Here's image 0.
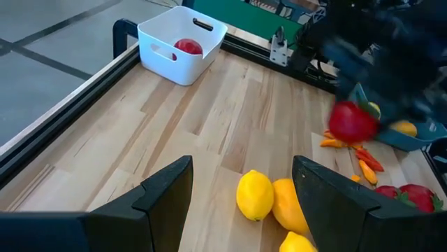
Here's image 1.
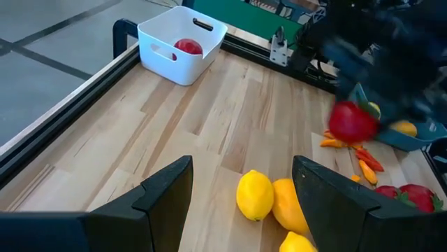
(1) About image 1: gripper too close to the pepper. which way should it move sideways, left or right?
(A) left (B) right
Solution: A
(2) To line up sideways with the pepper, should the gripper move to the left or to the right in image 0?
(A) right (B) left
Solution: A
